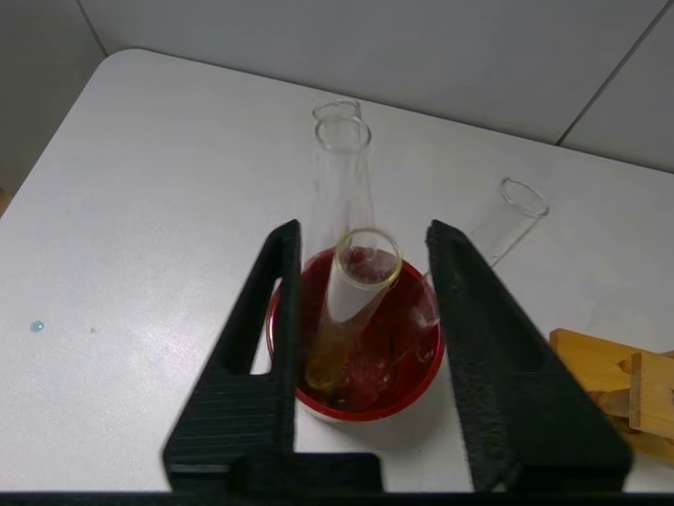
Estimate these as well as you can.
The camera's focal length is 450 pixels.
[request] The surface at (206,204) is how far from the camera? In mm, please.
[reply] Approx. 334mm
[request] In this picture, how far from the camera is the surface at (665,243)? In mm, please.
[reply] Approx. 341mm
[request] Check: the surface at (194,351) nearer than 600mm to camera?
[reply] Yes
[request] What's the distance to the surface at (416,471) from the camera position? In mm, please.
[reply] Approx. 270mm
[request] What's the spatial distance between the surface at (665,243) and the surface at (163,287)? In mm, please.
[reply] Approx. 366mm
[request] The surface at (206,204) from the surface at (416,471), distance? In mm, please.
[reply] Approx. 228mm
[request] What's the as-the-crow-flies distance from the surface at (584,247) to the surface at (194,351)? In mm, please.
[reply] Approx. 286mm
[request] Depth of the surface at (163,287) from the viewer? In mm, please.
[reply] Approx. 306mm
